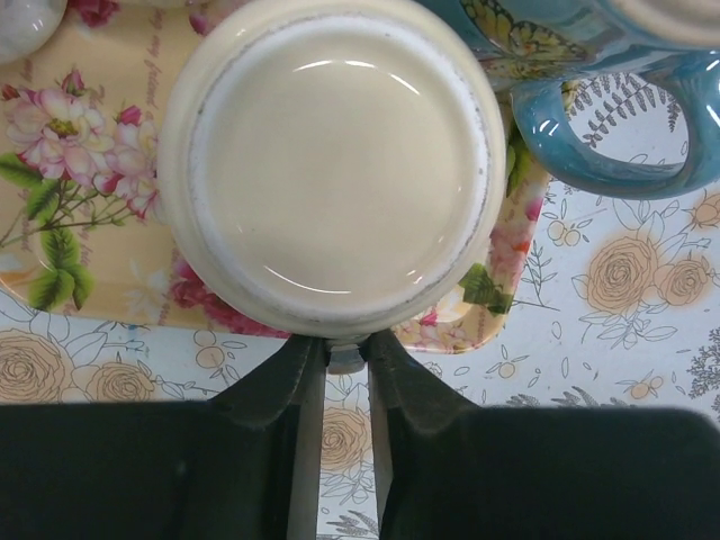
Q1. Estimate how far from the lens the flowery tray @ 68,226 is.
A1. The flowery tray @ 68,226 appears at a camera distance of 17.4 cm.

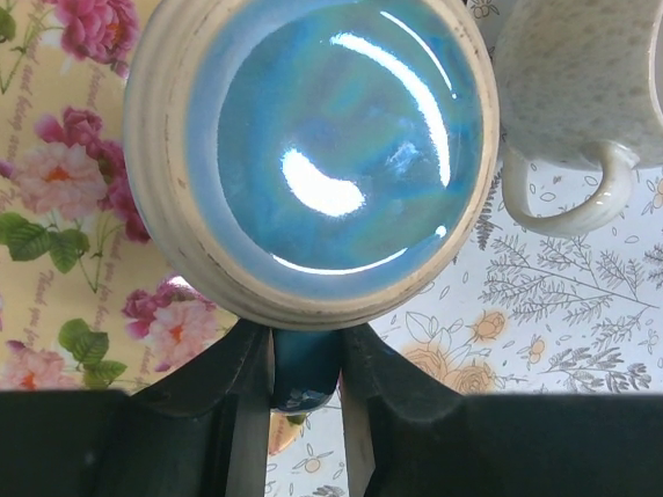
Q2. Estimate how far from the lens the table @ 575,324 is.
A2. The table @ 575,324 appears at a camera distance of 30.1 cm.

